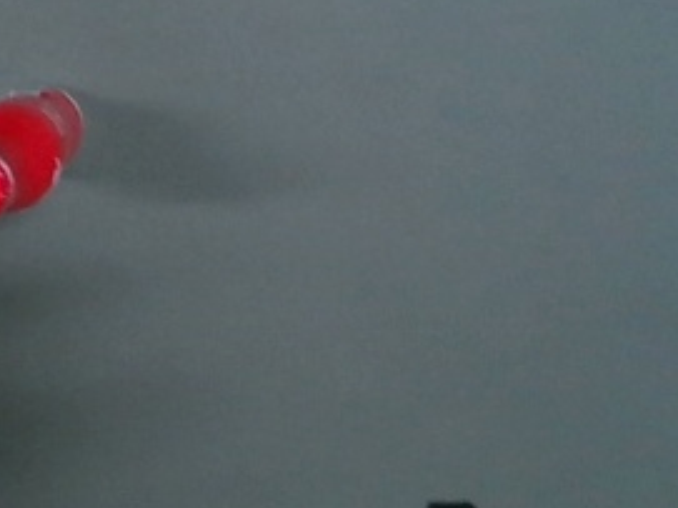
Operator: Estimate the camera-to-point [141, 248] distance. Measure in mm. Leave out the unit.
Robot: 576
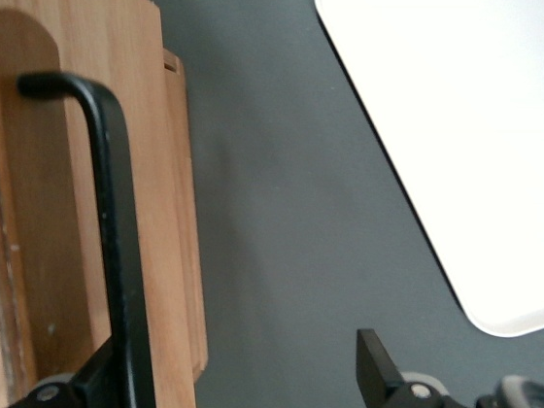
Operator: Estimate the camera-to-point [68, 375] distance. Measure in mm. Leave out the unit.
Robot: 111
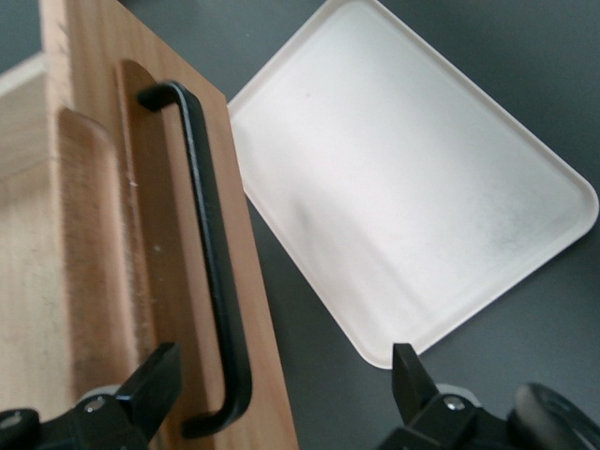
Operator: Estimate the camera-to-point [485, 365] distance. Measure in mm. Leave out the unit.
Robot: 343
